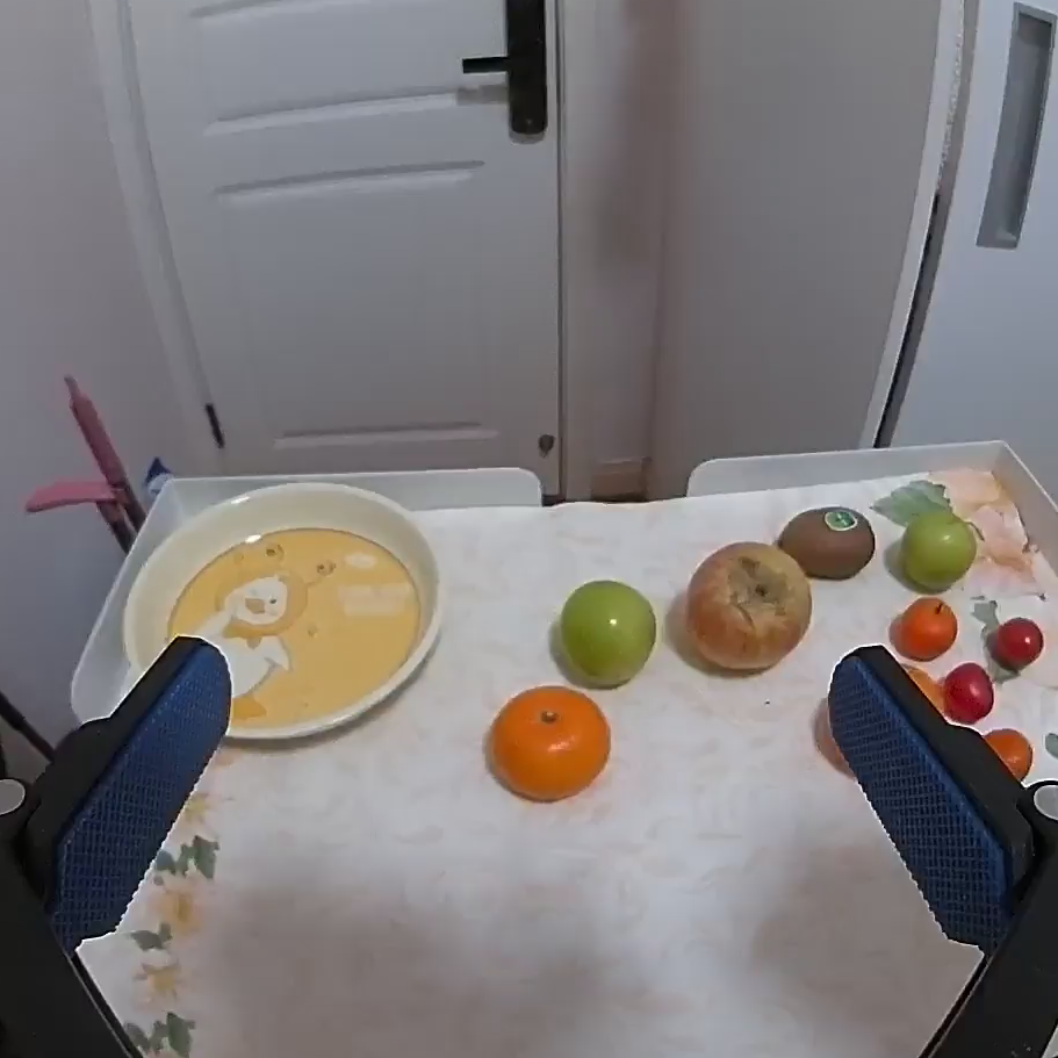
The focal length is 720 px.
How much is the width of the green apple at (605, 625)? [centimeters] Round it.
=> Approximately 5 cm.
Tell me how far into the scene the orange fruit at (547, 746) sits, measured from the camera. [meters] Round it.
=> I'd say 0.31 m.
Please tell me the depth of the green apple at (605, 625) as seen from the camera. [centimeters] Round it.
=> It's roughly 36 cm from the lens.
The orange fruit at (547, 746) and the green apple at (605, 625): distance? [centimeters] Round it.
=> About 8 cm apart.
